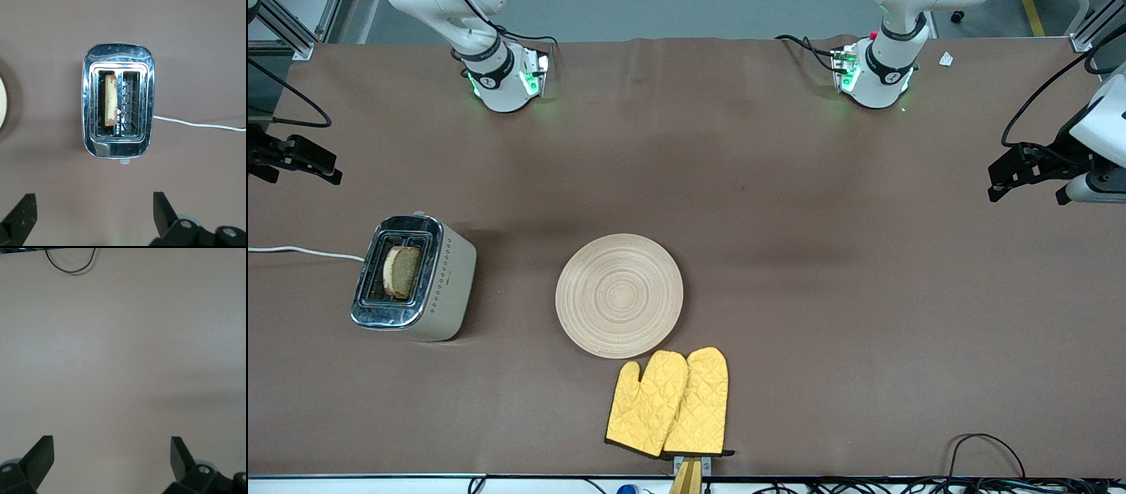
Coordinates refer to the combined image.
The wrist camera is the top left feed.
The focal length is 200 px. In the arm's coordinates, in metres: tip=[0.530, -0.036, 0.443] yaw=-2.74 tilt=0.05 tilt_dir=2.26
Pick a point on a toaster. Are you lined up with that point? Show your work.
Toaster: pixel (117, 100)
Spot straight below the gripper: (100, 130)
Error right in the picture ≈ 0.033 m
Error up in the picture ≈ 0.068 m
Picture right, in the arm's axes = (cos(yaw), sin(yaw)) = (cos(-2.74), sin(-2.74)) = (-0.920, -0.391)
Picture up, in the arm's axes = (-sin(yaw), cos(yaw)) = (0.391, -0.920)
Move = error right × picture right + error up × picture up = 0.033 × (-0.920, -0.391) + 0.068 × (0.391, -0.920) = (-0.004, -0.075) m
Target = tip + move = (0.530, -0.036) + (-0.004, -0.075) = (0.526, -0.111) m
Distance to move = √((-0.004)² + (-0.075)²) = 0.075 m
Lined up (within 0.02 m)? 0.075 ≥ 0.02, so no
